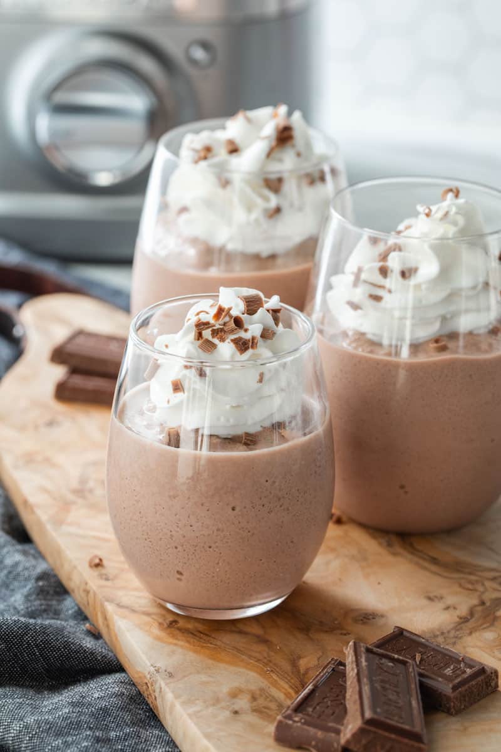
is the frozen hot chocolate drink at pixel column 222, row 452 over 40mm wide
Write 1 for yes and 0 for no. 1
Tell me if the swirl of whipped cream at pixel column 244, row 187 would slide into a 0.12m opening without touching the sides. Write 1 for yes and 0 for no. 1
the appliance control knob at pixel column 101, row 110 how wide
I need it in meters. 0.081m.
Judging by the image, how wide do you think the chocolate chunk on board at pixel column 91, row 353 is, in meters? 0.020m.
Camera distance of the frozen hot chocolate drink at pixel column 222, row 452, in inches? 21.6in.
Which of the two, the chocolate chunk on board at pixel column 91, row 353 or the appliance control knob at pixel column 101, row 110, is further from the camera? The appliance control knob.
